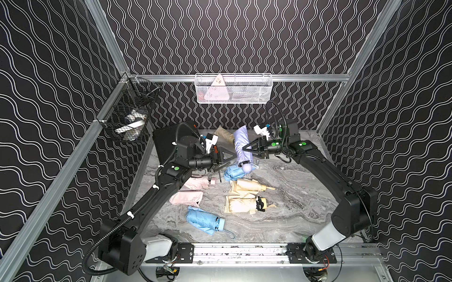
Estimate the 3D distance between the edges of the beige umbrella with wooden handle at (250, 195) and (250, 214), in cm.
9.3
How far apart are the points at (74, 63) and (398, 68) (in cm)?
122.7
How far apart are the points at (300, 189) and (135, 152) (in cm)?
97.1
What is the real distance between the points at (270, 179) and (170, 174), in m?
0.619
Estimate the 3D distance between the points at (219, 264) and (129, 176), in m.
0.665
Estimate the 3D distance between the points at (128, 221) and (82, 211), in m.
0.397
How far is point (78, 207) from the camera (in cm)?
64.3
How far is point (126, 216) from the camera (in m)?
0.429
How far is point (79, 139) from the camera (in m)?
0.652
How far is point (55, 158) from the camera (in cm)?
55.9
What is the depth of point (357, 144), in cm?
91.2
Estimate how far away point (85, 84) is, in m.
0.669
